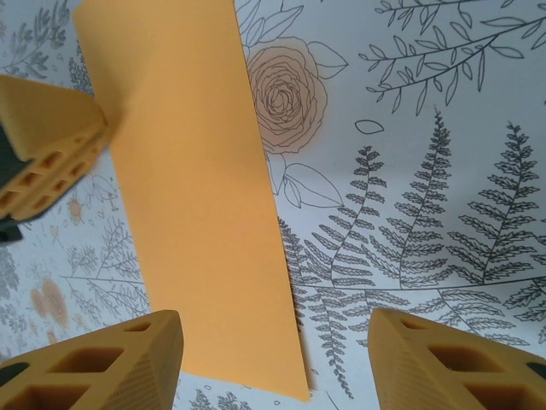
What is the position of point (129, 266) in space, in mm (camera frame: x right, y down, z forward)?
(-91, 39, 210)

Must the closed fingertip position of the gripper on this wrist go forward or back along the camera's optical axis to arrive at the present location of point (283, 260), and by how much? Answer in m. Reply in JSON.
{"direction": "forward", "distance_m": 0.045}

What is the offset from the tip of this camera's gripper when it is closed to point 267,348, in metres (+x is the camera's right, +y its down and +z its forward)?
(-0.004, 0.033, 0.063)

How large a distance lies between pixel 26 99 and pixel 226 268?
106 millimetres

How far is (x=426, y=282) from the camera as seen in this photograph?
0.353ft

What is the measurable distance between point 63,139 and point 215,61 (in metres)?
0.069

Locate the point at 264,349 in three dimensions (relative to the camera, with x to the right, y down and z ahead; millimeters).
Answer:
(-4, 68, 158)

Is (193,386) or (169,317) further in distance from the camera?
(193,386)

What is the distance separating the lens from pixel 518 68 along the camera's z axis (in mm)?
82

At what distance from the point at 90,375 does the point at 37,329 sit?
0.365 m

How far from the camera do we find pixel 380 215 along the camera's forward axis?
11.1 centimetres

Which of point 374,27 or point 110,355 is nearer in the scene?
point 110,355

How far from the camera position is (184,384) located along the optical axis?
206 millimetres

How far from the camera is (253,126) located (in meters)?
0.131

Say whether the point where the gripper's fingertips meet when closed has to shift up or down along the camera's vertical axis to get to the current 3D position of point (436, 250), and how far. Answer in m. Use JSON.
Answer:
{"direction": "up", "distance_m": 0.020}

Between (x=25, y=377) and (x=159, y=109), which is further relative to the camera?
(x=159, y=109)

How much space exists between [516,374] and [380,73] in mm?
82

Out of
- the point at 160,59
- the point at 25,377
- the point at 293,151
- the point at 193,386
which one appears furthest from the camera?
the point at 193,386

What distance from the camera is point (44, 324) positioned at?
0.328 meters

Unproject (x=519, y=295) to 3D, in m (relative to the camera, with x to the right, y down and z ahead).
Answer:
(0.069, 0.026, 0.094)

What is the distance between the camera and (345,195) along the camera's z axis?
0.116 meters

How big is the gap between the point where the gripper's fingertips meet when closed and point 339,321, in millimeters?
46

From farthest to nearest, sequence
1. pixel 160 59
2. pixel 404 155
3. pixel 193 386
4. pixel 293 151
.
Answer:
1. pixel 193 386
2. pixel 160 59
3. pixel 293 151
4. pixel 404 155

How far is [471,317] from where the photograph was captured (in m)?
0.102

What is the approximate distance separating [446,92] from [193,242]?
12.7 cm

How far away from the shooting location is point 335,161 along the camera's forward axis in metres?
0.116
